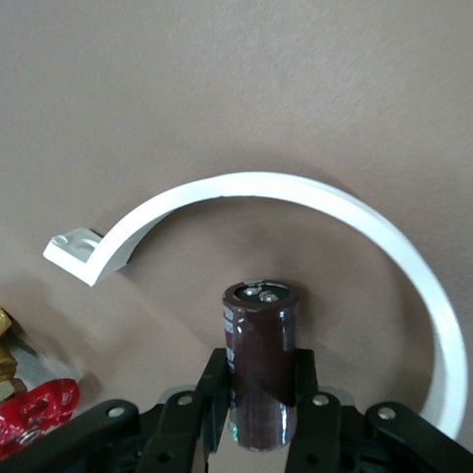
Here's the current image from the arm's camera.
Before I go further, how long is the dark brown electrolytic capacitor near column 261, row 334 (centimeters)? 6.5
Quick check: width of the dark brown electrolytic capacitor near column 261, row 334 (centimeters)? 2.5
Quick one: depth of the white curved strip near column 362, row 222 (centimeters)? 13.3
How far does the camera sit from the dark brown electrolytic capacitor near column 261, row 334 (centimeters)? 13.6
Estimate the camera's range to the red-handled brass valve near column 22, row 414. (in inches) 6.3
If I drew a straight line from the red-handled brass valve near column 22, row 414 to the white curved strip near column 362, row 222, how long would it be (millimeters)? 163
